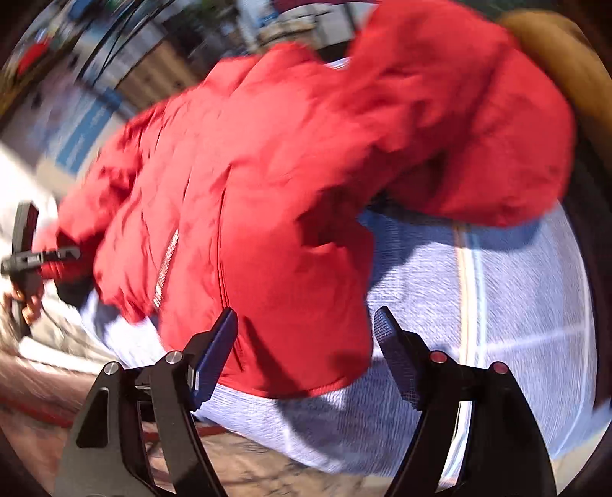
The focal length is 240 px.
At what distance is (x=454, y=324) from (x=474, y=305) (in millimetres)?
25

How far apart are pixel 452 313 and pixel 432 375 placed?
4.92 inches

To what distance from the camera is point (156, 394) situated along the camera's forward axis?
55 mm

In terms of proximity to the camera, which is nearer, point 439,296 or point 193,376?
point 193,376

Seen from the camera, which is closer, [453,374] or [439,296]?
[453,374]

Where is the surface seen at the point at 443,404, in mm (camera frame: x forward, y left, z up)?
(52, -43, -47)

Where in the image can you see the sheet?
(516, 325)

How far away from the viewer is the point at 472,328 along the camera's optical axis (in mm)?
153

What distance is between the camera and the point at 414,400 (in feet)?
0.21

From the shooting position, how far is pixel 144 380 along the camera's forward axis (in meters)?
0.07

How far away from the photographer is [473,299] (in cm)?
16.2

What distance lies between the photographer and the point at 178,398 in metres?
0.06

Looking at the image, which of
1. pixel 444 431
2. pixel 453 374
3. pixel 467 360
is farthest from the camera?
pixel 467 360

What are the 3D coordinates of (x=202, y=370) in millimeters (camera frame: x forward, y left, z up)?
(75, 39, -45)

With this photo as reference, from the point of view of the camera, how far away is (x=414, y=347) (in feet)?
0.27

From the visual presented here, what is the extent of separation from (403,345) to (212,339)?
0.264 feet

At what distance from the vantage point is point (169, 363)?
0.07 meters
